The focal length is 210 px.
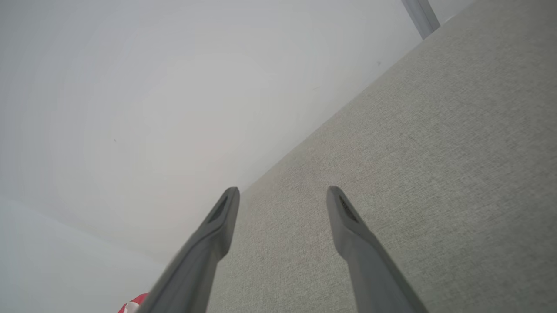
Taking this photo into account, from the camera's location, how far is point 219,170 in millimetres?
699

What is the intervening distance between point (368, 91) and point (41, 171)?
1040mm

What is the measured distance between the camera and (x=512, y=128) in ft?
0.540

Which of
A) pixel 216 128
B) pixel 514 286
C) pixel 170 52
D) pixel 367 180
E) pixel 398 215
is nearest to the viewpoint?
pixel 514 286

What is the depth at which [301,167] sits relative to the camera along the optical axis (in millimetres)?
364

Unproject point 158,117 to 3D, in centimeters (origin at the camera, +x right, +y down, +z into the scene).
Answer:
(-33.2, -10.8, 60.2)

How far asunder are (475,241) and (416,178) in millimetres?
69

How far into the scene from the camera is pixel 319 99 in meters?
0.577

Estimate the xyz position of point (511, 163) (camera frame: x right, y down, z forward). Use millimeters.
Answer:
(173, 6, 153)

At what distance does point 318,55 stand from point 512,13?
344 millimetres

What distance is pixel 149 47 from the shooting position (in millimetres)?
510

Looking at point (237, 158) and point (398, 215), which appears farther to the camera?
point (237, 158)

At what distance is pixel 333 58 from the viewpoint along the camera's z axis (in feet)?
1.721

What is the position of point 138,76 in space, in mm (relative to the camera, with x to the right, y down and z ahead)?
(-355, -204, 545)

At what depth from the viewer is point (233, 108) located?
1.936ft

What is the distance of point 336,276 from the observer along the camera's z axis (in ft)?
0.663

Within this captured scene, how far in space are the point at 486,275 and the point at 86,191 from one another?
1031mm

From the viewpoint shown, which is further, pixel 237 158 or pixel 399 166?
pixel 237 158

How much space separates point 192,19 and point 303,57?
0.881ft

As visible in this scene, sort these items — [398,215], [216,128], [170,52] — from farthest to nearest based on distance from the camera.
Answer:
[216,128] > [170,52] > [398,215]

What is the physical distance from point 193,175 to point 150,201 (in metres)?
0.222

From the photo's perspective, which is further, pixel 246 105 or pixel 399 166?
pixel 246 105

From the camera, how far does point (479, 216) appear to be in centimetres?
14.9
